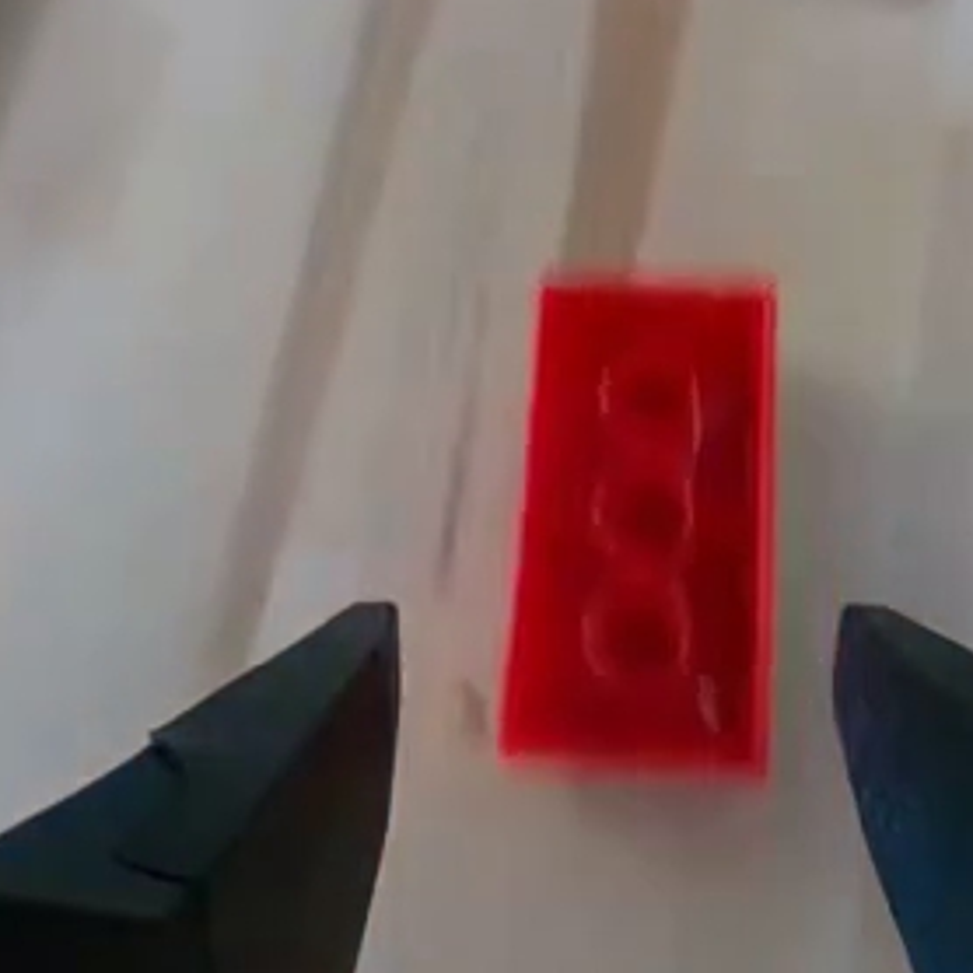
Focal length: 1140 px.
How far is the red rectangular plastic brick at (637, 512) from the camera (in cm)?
14.7
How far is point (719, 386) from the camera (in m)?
0.149
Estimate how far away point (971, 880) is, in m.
0.082
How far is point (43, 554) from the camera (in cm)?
17.6
